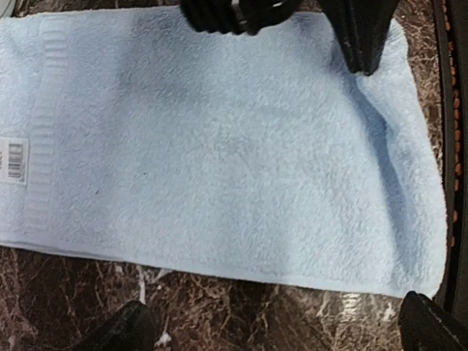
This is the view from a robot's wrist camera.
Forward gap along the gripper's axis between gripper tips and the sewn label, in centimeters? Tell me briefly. About 8.9 cm, forward only.
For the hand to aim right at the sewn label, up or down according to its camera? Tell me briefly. In the picture, up.
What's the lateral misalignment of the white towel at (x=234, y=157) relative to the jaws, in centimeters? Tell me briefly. Probably 2.3 cm left.
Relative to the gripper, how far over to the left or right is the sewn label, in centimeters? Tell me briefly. Roughly 17.9 cm left for the sewn label.
